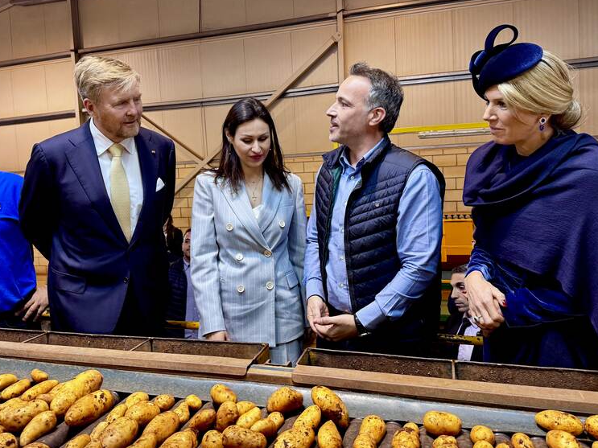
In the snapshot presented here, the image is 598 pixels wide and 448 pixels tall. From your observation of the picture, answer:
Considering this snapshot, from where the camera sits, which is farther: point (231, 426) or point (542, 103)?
point (542, 103)

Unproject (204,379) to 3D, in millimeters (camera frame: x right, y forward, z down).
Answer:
(-248, 1332, 410)

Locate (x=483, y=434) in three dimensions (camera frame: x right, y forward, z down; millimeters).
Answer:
(383, 1036, 438)

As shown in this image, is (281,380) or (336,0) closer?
(281,380)

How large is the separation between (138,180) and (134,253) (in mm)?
305

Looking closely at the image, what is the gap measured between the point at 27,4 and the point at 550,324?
354 inches

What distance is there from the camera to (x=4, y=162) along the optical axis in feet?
27.6

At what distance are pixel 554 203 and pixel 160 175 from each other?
154 centimetres

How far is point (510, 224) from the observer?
1478mm

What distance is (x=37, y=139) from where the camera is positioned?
8.09 meters

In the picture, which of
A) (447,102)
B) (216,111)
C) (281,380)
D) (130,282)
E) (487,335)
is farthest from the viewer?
(216,111)

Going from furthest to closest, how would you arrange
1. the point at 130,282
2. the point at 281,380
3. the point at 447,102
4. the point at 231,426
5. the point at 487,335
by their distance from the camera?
the point at 447,102 → the point at 130,282 → the point at 487,335 → the point at 281,380 → the point at 231,426

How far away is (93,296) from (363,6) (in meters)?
5.49

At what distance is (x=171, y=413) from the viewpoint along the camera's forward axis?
1.18m

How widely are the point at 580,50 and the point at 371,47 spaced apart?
239 centimetres

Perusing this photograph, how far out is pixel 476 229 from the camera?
1.66m

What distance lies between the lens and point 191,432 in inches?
43.9

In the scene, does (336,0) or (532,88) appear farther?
(336,0)

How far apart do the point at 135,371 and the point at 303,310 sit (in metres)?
0.87

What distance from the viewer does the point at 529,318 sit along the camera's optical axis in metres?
1.39

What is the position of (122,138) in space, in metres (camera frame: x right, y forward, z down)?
(-0.72, 2.06, -0.35)

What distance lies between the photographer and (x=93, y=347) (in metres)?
1.55

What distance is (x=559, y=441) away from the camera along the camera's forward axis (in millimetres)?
971
